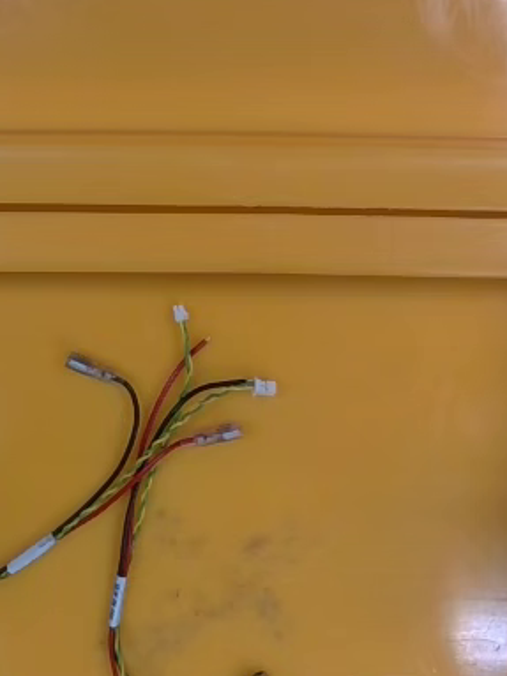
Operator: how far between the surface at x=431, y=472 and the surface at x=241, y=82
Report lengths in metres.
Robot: About 0.16 m apart.
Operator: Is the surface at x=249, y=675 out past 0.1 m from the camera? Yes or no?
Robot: yes
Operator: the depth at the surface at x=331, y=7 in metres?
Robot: It's roughly 0.22 m from the lens.
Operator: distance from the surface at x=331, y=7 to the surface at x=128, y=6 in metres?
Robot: 0.06 m
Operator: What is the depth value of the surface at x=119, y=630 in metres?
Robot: Looks like 0.28 m.
